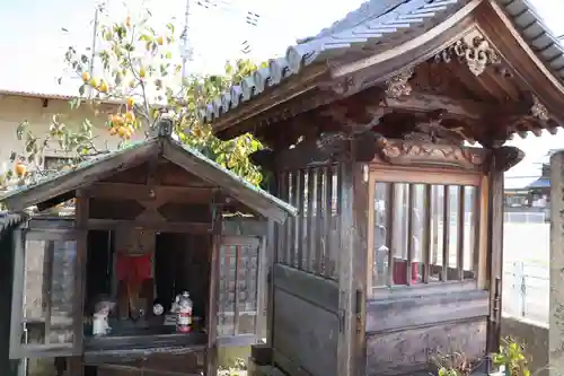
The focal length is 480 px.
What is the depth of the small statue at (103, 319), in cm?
458.6
